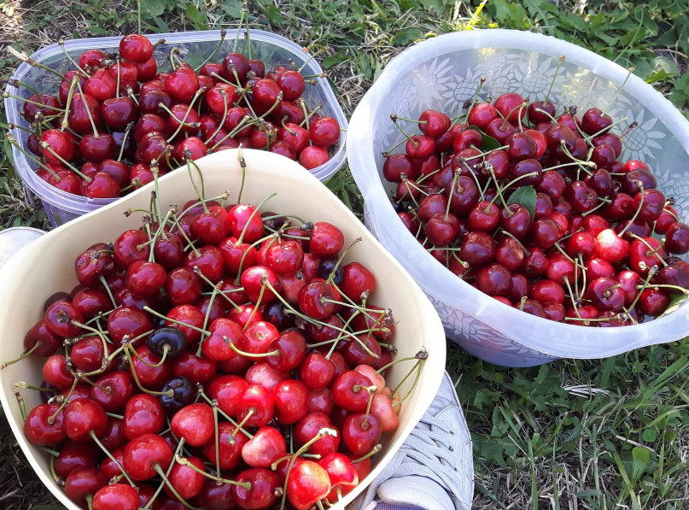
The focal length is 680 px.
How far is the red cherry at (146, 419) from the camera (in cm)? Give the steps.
Edge pixels: (140, 393), (140, 436)
True span ~ 2.1 cm
Span in the image = 436 - 393 = 43 px
Depth = focal length * true span / span in the image = 680 * 2.1 / 43 = 33.2 cm
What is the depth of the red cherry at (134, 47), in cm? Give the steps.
Edge pixels: (118, 49), (153, 49)
True span ~ 2.5 cm
Span in the image = 153 - 118 = 35 px
Depth = focal length * true span / span in the image = 680 * 2.5 / 35 = 48.6 cm
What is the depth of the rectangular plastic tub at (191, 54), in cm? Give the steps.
Edge pixels: (10, 142), (332, 88)
True span ~ 25.7 cm
Span in the image = sqrt((332 - 10)**2 + (142 - 88)**2) = 326 px
Depth = focal length * true span / span in the image = 680 * 25.7 / 326 = 53.6 cm
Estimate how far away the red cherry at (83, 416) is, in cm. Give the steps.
Edge pixels: (63, 419), (107, 419)
True span ~ 2.1 cm
Span in the image = 107 - 63 = 44 px
Depth = focal length * true span / span in the image = 680 * 2.1 / 44 = 32.5 cm
